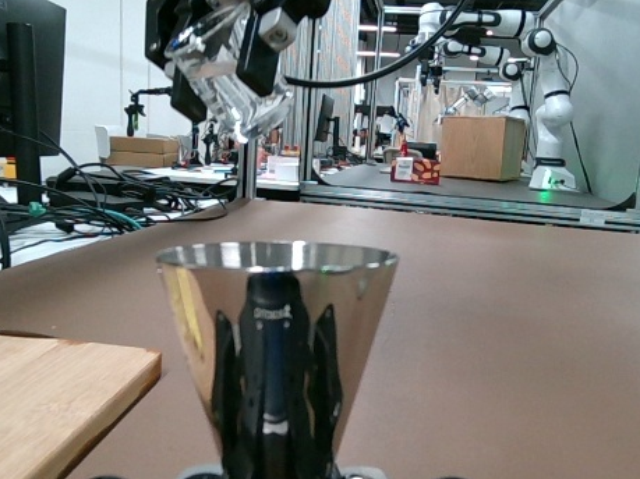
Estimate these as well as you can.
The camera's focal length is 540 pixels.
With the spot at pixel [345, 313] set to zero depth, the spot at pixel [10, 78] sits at 0.806 metres.
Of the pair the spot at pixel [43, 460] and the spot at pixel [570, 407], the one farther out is the spot at pixel [570, 407].
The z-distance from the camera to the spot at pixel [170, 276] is 0.106 metres.
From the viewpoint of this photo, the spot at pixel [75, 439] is 0.273 metres away.
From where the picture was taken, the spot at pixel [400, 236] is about 1.027 metres away.
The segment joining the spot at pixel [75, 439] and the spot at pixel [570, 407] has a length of 0.313 metres.
